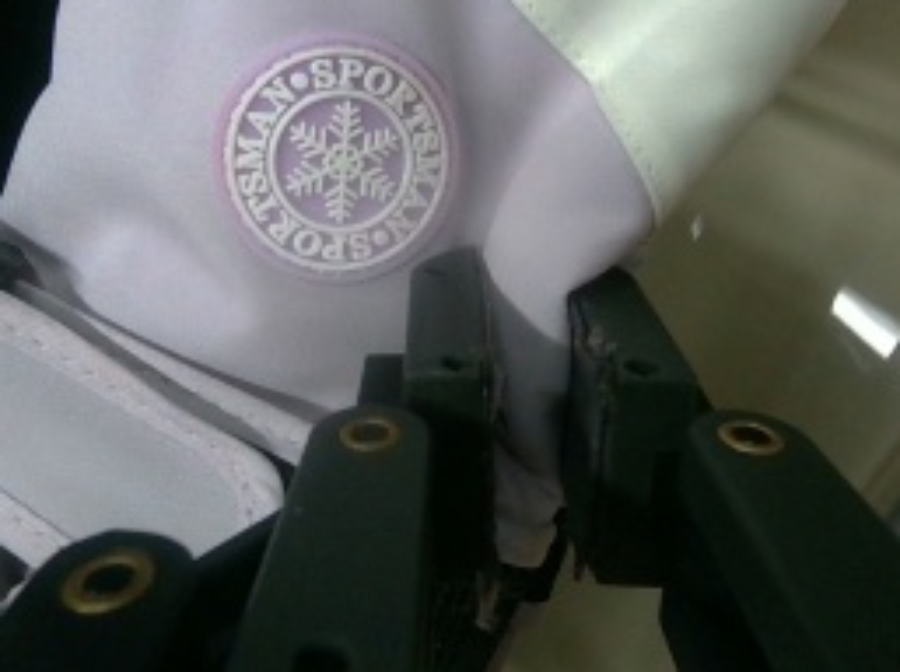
[request] Do you know how wide the snowflake badge is, in inches? No need to be exact. Leave out the unit.
[reply] 1
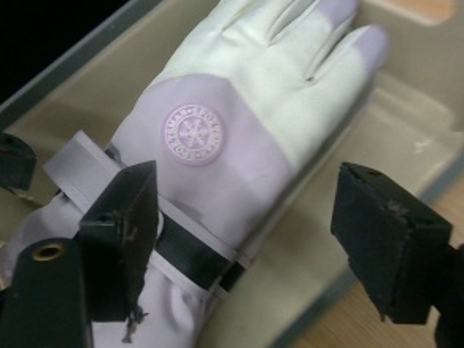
[request] Do you know how wide the round embossed emblem is, in inches? No need to be exact. Leave out the unit.
[reply] 1
